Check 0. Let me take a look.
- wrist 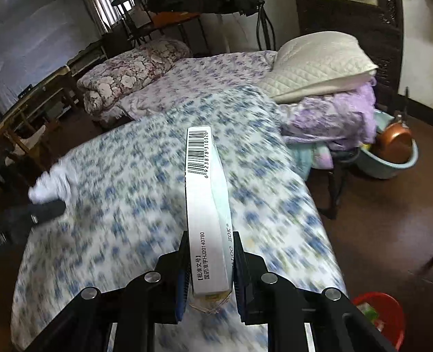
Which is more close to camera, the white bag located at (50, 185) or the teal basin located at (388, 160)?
the white bag
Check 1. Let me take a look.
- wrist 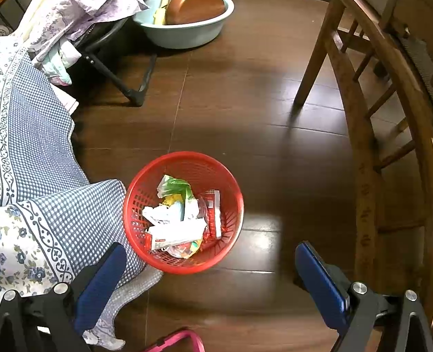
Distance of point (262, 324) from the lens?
about 42.1 cm
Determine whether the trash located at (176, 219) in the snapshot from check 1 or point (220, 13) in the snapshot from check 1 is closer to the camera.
the trash located at (176, 219) in the snapshot from check 1
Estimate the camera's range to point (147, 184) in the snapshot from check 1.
about 38.5 cm
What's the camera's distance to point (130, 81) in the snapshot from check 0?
about 116.9 cm
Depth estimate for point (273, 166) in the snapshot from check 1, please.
about 54.9 cm
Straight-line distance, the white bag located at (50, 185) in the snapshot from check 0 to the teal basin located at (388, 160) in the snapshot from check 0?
about 97.9 cm
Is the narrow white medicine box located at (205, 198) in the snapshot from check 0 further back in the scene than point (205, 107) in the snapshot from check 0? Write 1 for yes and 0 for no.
0
